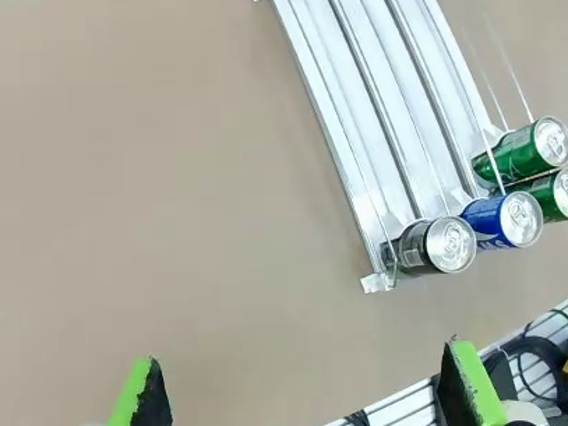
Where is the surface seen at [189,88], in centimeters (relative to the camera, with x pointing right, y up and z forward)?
(-10.5, 14.0, 54.5)

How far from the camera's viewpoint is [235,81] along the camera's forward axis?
1.823ft

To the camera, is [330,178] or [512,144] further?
[330,178]

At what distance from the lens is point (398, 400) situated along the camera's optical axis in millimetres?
690

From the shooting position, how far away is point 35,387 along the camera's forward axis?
0.474 metres

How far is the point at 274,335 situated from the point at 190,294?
0.100 m

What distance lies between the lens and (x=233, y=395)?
51.2 cm

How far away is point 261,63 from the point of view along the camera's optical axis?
0.564 m

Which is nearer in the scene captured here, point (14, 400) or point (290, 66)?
point (14, 400)

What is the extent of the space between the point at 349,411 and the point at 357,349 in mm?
71

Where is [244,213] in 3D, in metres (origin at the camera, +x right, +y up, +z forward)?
(-0.042, 0.000, 0.539)

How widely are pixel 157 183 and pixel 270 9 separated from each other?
0.820ft

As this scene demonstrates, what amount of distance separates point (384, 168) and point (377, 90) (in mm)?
96

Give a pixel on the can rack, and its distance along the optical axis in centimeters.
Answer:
[377,78], 58.3 centimeters

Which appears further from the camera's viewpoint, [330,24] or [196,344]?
[330,24]

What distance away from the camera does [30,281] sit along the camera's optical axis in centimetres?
48.8

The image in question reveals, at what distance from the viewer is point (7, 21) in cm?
51.6

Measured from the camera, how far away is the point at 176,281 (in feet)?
1.696
